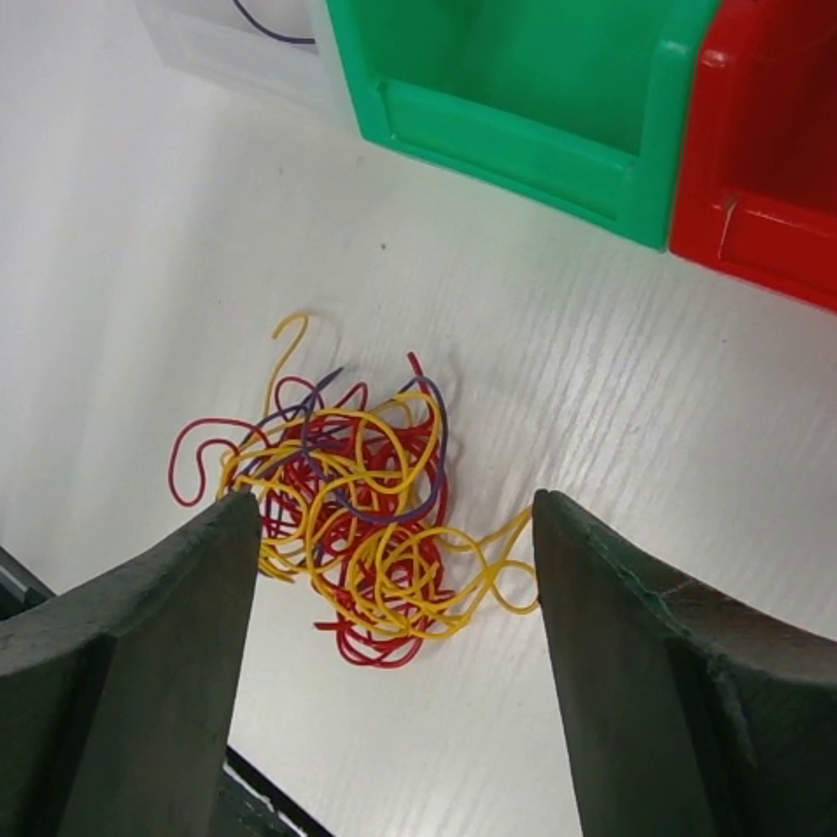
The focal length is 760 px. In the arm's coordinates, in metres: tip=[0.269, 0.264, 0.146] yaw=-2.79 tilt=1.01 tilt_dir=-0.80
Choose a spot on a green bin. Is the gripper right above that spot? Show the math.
Green bin: at (519, 88)
Where the gripper would land: (606, 465)
Error right in the image ≈ -0.029 m
Error up in the image ≈ 0.136 m
Image right, in the arm's axes = (cos(yaw), sin(yaw)) = (cos(-2.79), sin(-2.79)) = (-0.939, -0.344)
Image up, in the arm's axes = (-sin(yaw), cos(yaw)) = (0.344, -0.939)
Move = error right × image right + error up × image up = -0.029 × (-0.939, -0.344) + 0.136 × (0.344, -0.939) = (0.074, -0.118) m
Target = tip + move = (0.269, 0.264) + (0.074, -0.118) = (0.343, 0.146) m
Length of the move = √(0.074² + (-0.118)²) = 0.139 m
Lined up (within 0.02 m)? 0.139 ≥ 0.02, so no
